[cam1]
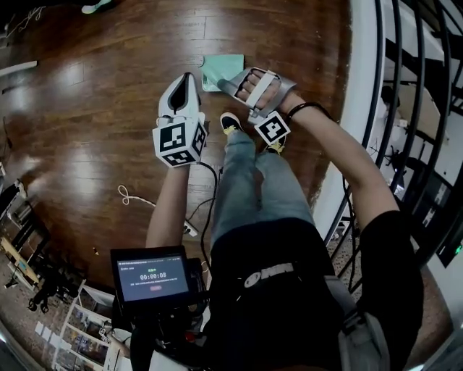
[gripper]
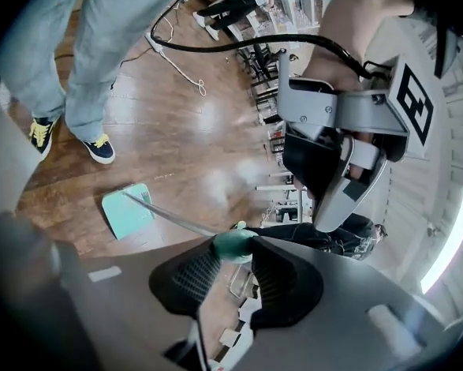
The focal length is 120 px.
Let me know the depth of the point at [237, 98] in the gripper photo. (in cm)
146.8 cm

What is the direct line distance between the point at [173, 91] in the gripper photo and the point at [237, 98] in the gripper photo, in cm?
109.5 cm

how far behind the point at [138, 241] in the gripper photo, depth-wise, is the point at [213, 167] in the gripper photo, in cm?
54.2 cm

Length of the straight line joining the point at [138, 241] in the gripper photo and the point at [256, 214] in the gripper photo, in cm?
156.8 cm

